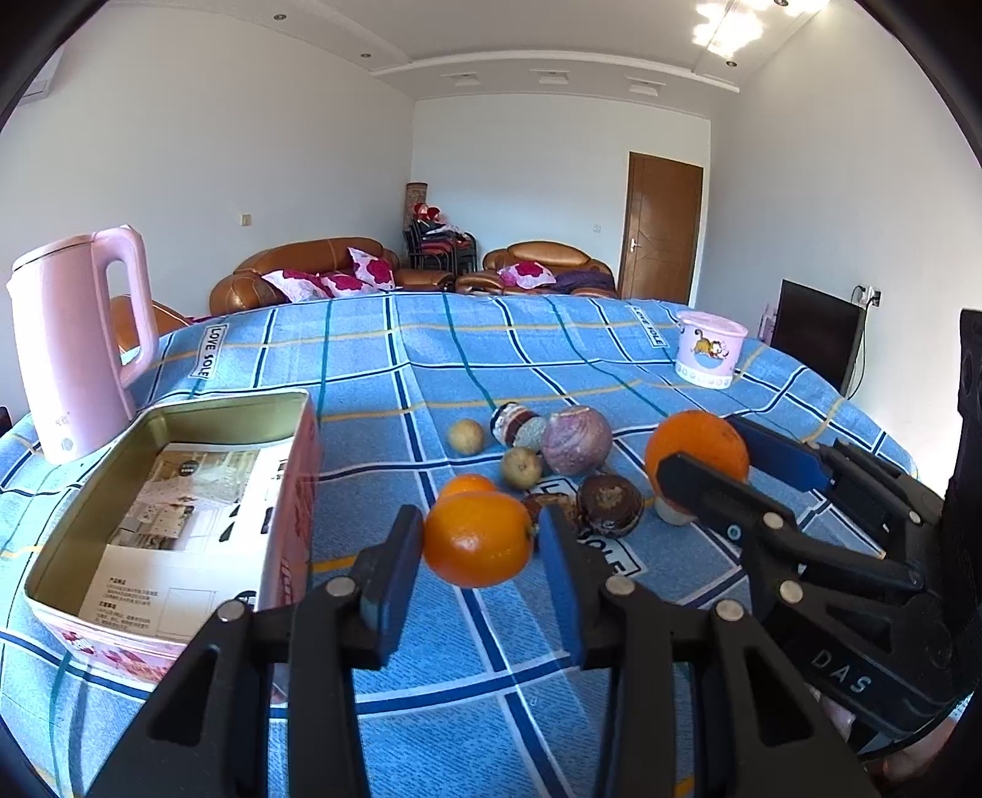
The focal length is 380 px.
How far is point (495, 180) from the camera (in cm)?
370.9
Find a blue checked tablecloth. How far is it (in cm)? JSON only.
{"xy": [430, 369], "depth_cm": 38.6}
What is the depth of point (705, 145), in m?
2.849
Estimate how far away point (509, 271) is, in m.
3.378
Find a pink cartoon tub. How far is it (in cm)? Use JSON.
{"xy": [709, 348], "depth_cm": 40.4}
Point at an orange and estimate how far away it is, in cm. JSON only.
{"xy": [477, 539], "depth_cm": 11.4}
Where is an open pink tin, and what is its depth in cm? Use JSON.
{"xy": [185, 491], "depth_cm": 20.1}
